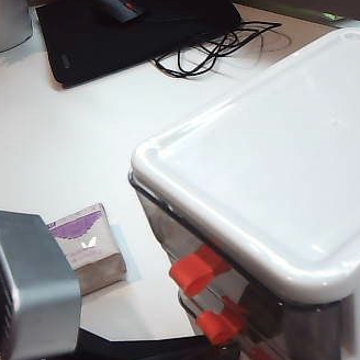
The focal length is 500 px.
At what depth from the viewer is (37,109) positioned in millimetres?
682

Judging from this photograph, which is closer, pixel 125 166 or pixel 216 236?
pixel 216 236

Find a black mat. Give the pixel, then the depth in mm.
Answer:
[134,18], 775 mm

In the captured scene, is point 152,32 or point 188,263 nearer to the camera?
point 188,263

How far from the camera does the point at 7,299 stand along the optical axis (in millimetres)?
152

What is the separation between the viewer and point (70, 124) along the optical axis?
627 millimetres

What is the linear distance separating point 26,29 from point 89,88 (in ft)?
0.960

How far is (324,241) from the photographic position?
17.5cm

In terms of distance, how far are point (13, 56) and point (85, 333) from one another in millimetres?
724

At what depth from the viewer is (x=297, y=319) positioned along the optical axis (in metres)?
0.175

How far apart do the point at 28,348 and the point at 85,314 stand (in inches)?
9.16

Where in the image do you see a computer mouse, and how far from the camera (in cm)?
(118, 2), 81.1 cm

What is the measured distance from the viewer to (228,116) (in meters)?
0.255

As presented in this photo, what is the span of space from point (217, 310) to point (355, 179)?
0.327ft

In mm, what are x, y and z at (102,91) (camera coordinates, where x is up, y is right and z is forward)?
(119, -104, 679)

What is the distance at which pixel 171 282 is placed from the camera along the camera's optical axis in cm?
38.9

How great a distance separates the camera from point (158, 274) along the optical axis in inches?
15.63

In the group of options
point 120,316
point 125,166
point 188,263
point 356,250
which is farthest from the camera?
point 125,166

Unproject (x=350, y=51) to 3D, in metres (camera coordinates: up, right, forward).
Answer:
(0.073, 0.096, 0.279)
